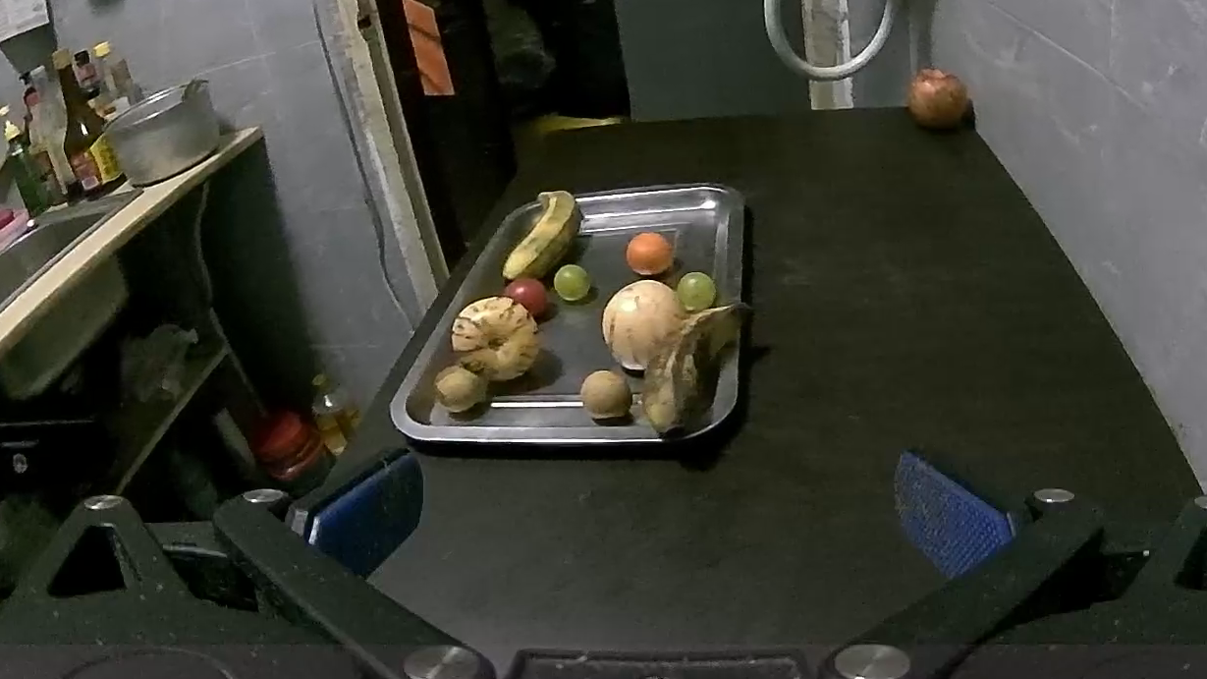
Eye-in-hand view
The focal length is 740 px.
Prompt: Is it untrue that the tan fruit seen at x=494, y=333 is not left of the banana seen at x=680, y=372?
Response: Yes

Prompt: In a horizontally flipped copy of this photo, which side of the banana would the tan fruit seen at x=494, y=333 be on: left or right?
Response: Right

